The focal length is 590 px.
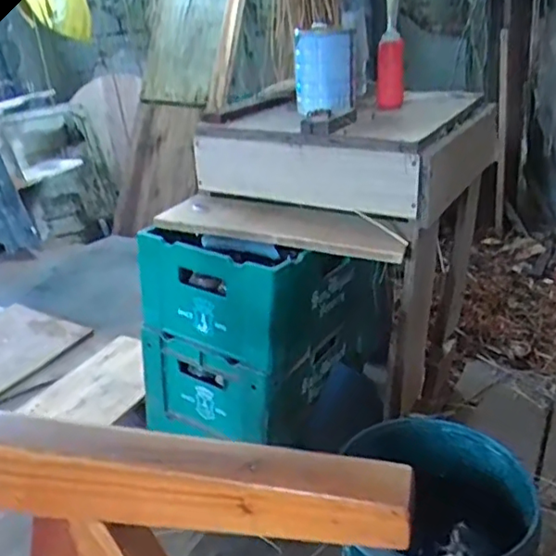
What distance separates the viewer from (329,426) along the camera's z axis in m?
1.28

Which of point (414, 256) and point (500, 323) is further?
point (500, 323)

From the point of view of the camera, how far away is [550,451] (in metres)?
1.42

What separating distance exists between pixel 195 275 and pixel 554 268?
2.07 m

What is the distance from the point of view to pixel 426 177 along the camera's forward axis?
1023 millimetres

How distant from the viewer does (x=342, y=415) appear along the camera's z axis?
1.31 metres

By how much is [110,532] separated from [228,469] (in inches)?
4.73

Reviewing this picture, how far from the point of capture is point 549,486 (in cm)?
130.4

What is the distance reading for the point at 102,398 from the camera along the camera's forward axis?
1.37 m

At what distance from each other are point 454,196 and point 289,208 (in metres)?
0.43

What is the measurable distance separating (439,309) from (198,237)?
2.306ft

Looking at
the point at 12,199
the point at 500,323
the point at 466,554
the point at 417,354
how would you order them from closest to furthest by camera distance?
the point at 466,554 < the point at 417,354 < the point at 500,323 < the point at 12,199

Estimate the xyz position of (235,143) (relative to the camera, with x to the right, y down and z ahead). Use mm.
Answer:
(-84, -269, 1176)

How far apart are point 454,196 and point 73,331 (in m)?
1.32

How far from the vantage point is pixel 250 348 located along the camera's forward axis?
1.06m

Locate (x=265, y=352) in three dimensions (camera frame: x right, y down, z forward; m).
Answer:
(-0.022, 0.133, 1.053)

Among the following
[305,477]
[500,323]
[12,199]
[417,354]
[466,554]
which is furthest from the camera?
[12,199]

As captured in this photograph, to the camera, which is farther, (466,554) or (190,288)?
(190,288)

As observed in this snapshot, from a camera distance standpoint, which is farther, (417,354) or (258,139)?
(417,354)

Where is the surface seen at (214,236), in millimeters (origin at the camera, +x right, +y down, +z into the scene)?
(-120, -78, 1112)

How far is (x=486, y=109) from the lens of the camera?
1.36 metres

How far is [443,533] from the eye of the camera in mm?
1003

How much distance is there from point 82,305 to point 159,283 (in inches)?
44.33
